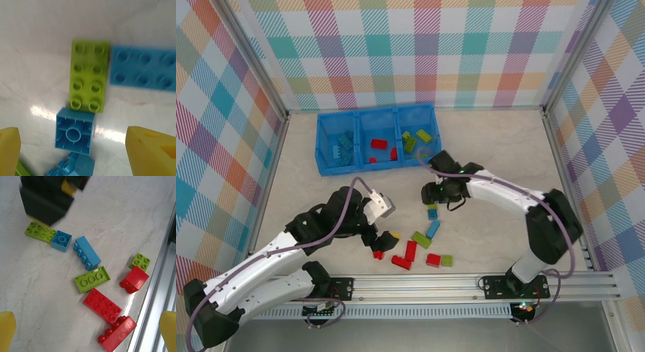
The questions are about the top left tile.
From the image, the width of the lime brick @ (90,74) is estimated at 1.2 inches.
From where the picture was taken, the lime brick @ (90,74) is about 5.9 inches away.
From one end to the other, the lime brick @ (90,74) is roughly 2.5 inches.
